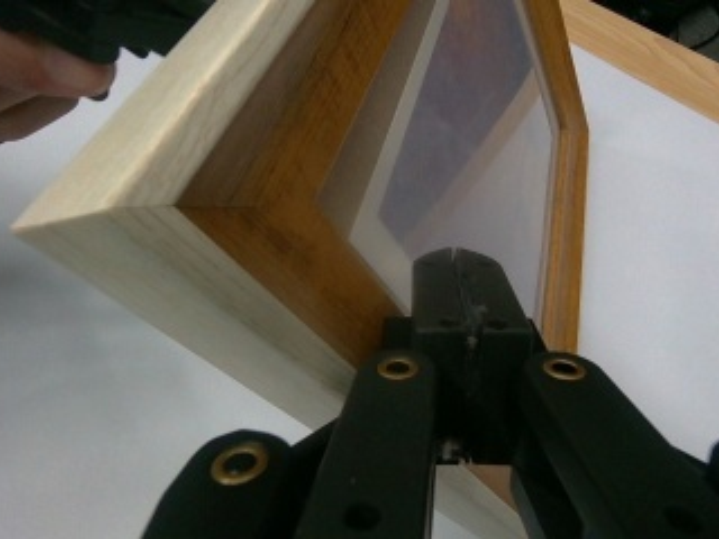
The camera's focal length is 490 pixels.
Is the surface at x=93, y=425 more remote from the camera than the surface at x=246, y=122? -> Yes.
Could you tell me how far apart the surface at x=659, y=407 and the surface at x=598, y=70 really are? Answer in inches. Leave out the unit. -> 10.4
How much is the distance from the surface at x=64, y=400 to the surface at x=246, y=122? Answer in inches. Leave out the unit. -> 9.3
